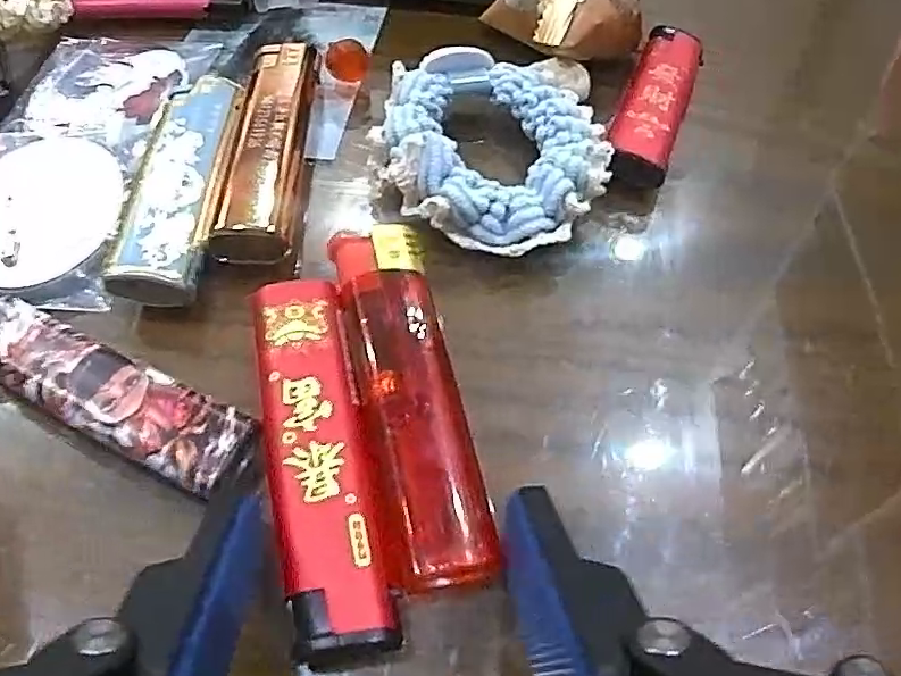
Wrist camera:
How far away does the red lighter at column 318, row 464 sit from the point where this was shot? The depth is 126 millimetres.
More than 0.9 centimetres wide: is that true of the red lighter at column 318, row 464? Yes.
